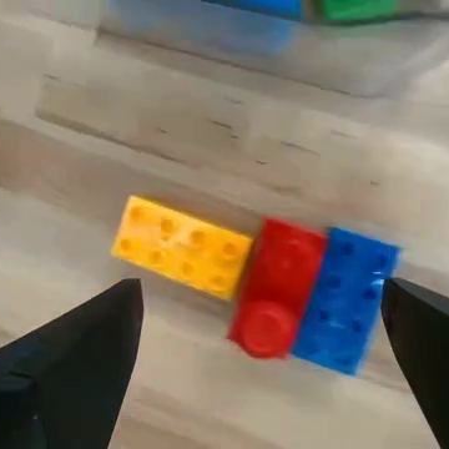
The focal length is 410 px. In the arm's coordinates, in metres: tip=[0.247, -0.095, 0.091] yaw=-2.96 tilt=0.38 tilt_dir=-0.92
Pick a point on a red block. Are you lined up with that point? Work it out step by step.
Red block: at (291, 247)
Going straight down, the gripper lands at: (281, 262)
Offset right in the image ≈ 0.004 m
Offset up in the image ≈ 0.006 m
Image right, in the arm's axes = (cos(yaw), sin(yaw)) = (cos(-2.96), sin(-2.96)) = (-0.984, -0.181)
Image up, in the arm's axes = (-sin(yaw), cos(yaw)) = (0.181, -0.984)
Move = offset right × image right + offset up × image up = 0.004 × (-0.984, -0.181) + 0.006 × (0.181, -0.984) = (-0.003, -0.007) m
Goal = tip + move = (0.247, -0.095) + (-0.003, -0.007) = (0.244, -0.102) m
Distance to move = √((-0.003)² + (-0.007)²) = 0.008 m
Lined up (within 0.02 m)? 0.008 < 0.02, so yes
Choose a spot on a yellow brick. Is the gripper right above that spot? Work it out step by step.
Yellow brick: at (168, 242)
Going straight down, the gripper lands at: (281, 262)
Offset right in the image ≈ -0.055 m
Offset up in the image ≈ 0.008 m
Image right, in the arm's axes = (cos(yaw), sin(yaw)) = (cos(-2.96), sin(-2.96)) = (-0.984, -0.181)
Image up, in the arm's axes = (-sin(yaw), cos(yaw)) = (0.181, -0.984)
Move = offset right × image right + offset up × image up = -0.055 × (-0.984, -0.181) + 0.008 × (0.181, -0.984) = (0.056, 0.002) m
Goal = tip + move = (0.247, -0.095) + (0.056, 0.002) = (0.303, -0.093) m
Distance to move = √(0.056² + 0.002²) = 0.056 m
Lined up (within 0.02 m)? 0.056 ≥ 0.02, so no
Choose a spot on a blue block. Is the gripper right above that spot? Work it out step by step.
Blue block: at (361, 260)
Going straight down, the gripper lands at: (281, 262)
Offset right in the image ≈ 0.036 m
Offset up in the image ≈ 0.001 m
Image right, in the arm's axes = (cos(yaw), sin(yaw)) = (cos(-2.96), sin(-2.96)) = (-0.984, -0.181)
Image up, in the arm's axes = (-sin(yaw), cos(yaw)) = (0.181, -0.984)
Move = offset right × image right + offset up × image up = 0.036 × (-0.984, -0.181) + 0.001 × (0.181, -0.984) = (-0.035, -0.007) m
Goal = tip + move = (0.247, -0.095) + (-0.035, -0.007) = (0.212, -0.102) m
Distance to move = √((-0.035)² + (-0.007)²) = 0.036 m
Lined up (within 0.02 m)? 0.036 ≥ 0.02, so no
